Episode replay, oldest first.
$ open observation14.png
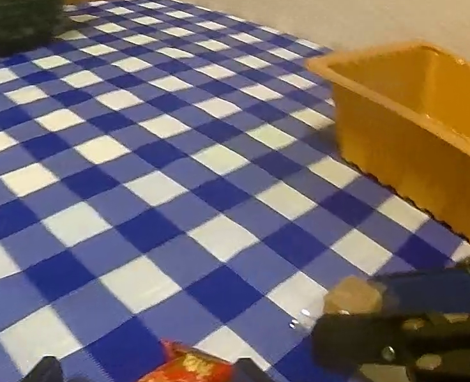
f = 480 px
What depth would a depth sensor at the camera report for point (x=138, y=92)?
I'd say 388 mm.

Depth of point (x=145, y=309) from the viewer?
Its depth is about 205 mm.

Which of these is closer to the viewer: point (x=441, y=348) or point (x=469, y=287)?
Point (x=441, y=348), I think.

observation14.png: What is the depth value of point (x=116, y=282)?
I'd estimate 216 mm.

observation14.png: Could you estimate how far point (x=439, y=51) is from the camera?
Point (x=439, y=51) sits about 418 mm away.

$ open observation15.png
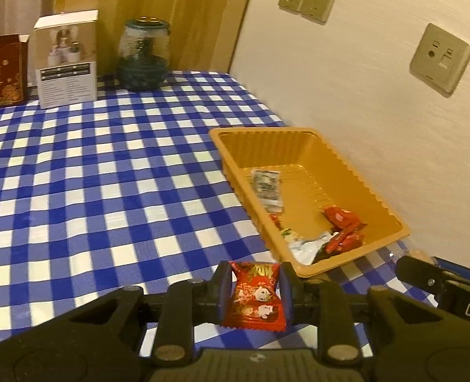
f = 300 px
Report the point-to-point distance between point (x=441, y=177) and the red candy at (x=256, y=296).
Roughly 392 mm.

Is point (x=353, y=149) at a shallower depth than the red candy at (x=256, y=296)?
nope

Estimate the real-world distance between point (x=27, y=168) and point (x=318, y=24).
Best guess: 610 mm.

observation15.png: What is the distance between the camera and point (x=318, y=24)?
Somewhere near 528 mm.

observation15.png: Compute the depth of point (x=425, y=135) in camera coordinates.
The camera is 384 mm from point (x=425, y=135).

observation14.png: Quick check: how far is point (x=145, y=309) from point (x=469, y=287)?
Around 139 mm.

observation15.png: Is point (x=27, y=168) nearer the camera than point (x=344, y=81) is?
yep

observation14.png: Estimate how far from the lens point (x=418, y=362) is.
Its depth is about 114 mm.

